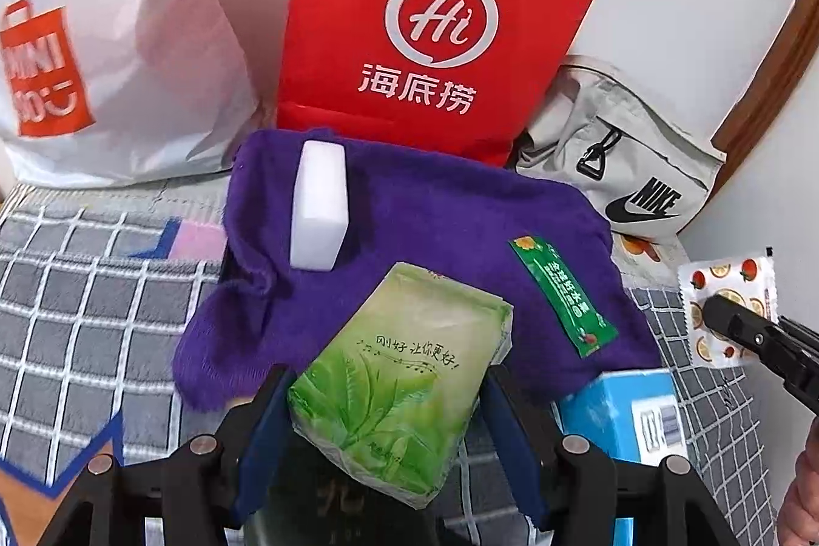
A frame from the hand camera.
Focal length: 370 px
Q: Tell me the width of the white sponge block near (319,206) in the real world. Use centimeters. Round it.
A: around 3 centimeters
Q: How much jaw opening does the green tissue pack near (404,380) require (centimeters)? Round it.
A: around 5 centimeters
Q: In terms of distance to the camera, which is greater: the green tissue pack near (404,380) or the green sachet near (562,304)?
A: the green sachet
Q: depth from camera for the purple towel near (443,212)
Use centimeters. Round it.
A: around 33 centimeters
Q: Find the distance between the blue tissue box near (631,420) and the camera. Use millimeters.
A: around 191 millimeters
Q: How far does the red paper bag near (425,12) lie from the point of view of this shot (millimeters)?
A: around 223 millimeters
